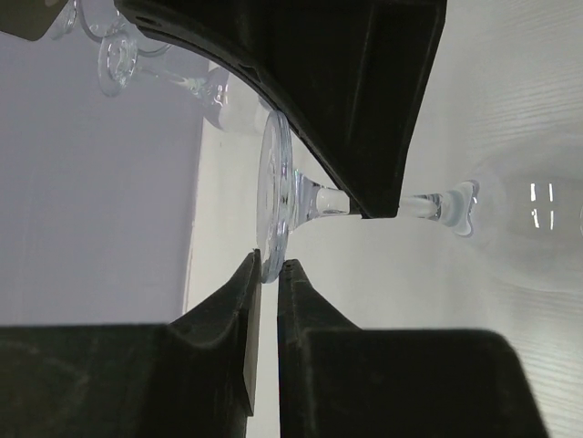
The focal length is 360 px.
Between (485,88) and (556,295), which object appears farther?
(485,88)

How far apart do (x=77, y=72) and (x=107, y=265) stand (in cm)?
28.1

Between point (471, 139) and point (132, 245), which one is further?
point (132, 245)

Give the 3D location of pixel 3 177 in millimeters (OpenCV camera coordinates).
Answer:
(-362, -57, 439)

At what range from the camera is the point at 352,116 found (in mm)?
129

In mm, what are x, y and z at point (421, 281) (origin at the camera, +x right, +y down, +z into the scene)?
(125, 57, 348)

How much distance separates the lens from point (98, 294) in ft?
1.715

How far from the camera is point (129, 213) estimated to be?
55.7cm

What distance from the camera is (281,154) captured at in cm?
13.4

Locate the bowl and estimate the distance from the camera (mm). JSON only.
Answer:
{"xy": [537, 228], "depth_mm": 289}

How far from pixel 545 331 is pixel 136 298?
21.02 inches

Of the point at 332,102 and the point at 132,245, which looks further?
the point at 132,245

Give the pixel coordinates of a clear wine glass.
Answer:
(313,199)

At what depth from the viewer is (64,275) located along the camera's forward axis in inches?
19.26

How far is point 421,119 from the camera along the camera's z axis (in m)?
0.368

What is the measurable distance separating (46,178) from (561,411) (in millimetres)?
607

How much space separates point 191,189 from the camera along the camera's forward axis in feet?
2.085

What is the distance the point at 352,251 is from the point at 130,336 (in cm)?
38.0

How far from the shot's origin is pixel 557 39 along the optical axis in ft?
0.968
